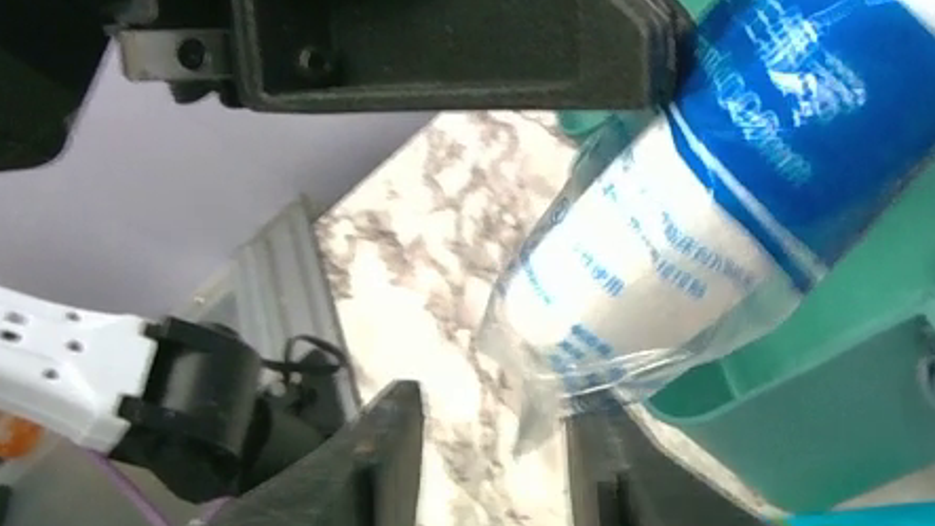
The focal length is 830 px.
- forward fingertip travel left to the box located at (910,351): 0.069 metres
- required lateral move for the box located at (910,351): Right
